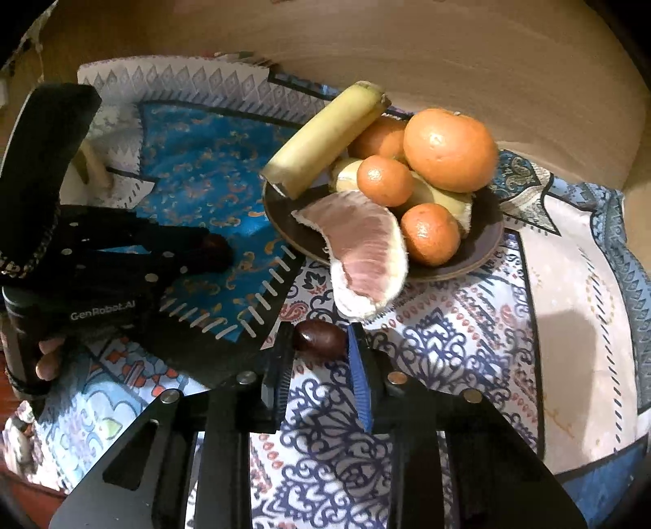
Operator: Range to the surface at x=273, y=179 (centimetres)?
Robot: 16 cm or so.
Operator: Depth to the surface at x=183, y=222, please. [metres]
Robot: The depth is 0.20 m.
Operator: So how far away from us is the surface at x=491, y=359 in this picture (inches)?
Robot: Estimated at 4 in.
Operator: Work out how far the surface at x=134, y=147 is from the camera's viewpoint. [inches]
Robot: Looks like 9 in.
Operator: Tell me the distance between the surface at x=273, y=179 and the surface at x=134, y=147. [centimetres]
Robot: Roughly 23 cm.
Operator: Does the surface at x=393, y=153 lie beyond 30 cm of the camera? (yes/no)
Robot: No
